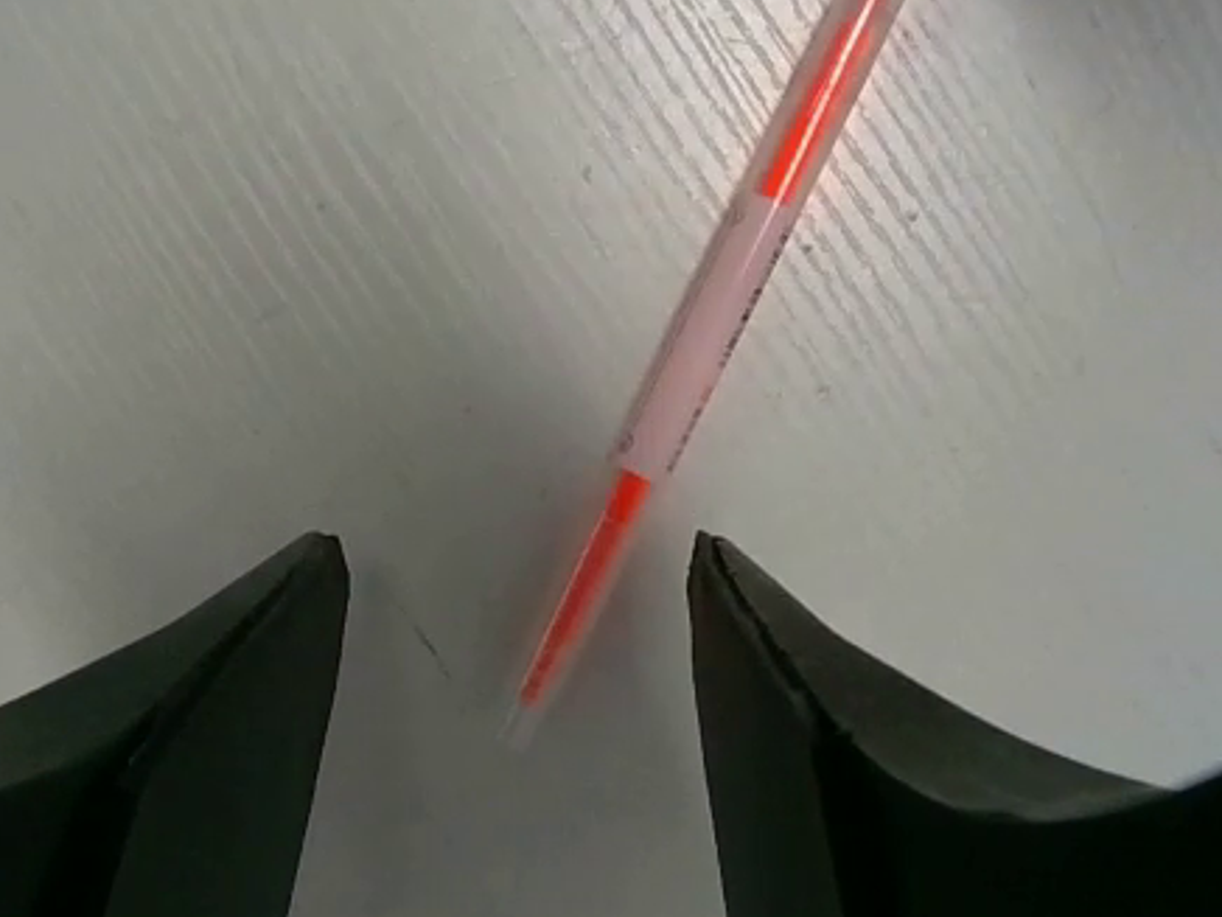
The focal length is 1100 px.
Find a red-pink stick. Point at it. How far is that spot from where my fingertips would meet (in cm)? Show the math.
Where the fingertips would meet: pixel (514, 559), depth ≈ 14.9 cm
Red-pink stick: pixel (746, 267), depth ≈ 17.1 cm
Ahead = object depth - fingertip depth = 17.1 - 14.9 = 2.2 cm
Right of the fingertips ≈ 3.5 cm
Down from the fingertips ≈ -4.3 cm
Total distance = sqrt(ahead^2 + right^2 + down^2) = sqrt(2.2^2 + 3.5^2 + (-4.3)^2) = 6.0 cm
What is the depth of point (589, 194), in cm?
17.7
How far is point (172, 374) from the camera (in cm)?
18.4
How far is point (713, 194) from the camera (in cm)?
17.6
